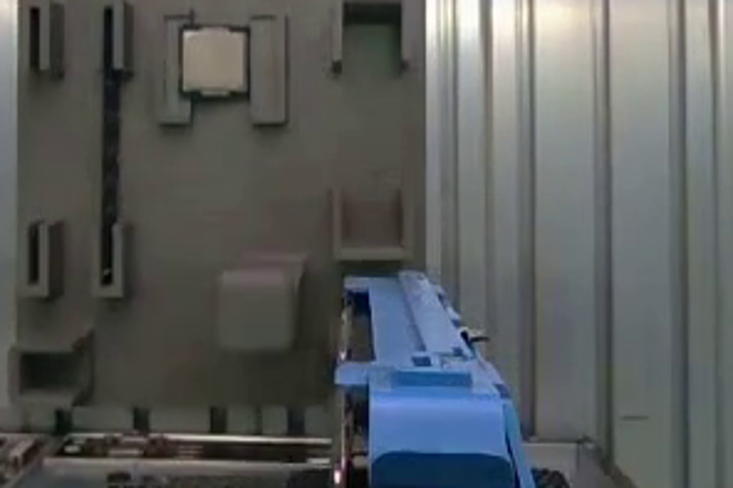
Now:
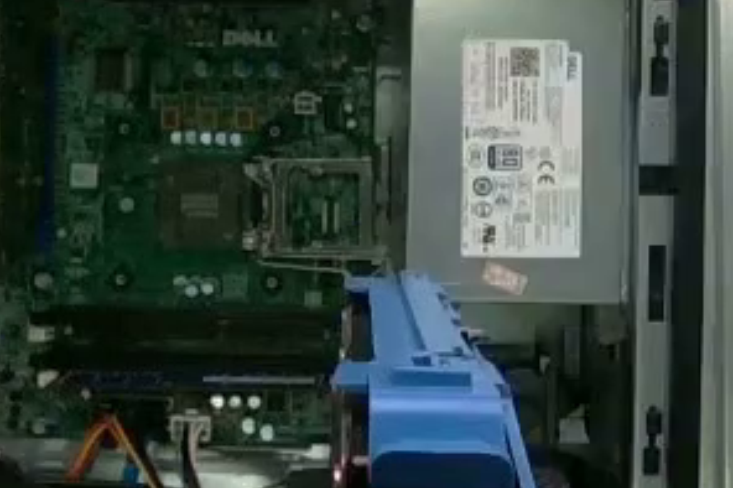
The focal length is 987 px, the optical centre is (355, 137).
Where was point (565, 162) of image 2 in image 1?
out of view
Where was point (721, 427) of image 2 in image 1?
out of view
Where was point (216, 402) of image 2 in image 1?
out of view
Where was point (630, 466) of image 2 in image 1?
out of view
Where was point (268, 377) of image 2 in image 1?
out of view
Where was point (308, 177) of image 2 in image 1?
out of view
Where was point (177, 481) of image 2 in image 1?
out of view
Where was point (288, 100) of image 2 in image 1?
out of view
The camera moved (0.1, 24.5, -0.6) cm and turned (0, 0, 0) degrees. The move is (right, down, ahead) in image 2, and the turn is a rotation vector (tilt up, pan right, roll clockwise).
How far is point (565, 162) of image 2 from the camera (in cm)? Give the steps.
Match in image 1: out of view, so can't triangulate
Depth by eye ≈ 34.9 cm
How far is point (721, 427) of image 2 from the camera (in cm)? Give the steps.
Match in image 1: out of view, so can't triangulate
Depth by eye ≈ 51.1 cm
